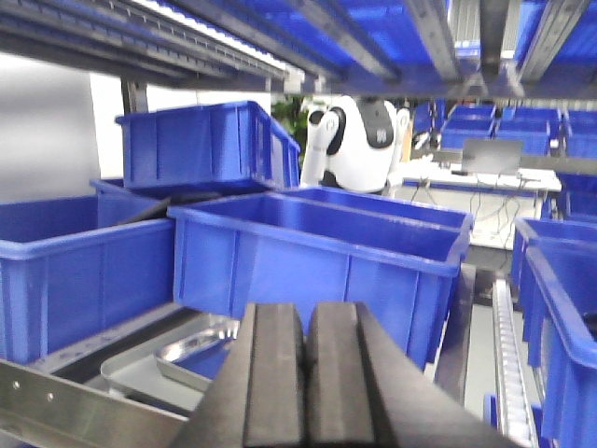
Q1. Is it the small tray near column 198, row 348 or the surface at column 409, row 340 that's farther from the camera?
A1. That's the small tray near column 198, row 348.

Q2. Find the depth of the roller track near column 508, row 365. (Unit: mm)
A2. Roughly 727 mm.

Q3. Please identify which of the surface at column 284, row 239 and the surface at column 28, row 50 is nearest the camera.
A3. Closer: the surface at column 284, row 239

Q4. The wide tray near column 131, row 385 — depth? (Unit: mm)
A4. The camera is 639 mm from the wide tray near column 131, row 385.

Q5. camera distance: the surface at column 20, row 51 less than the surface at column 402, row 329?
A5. Nope.

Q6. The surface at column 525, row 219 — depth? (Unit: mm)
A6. 1043 mm from the camera.

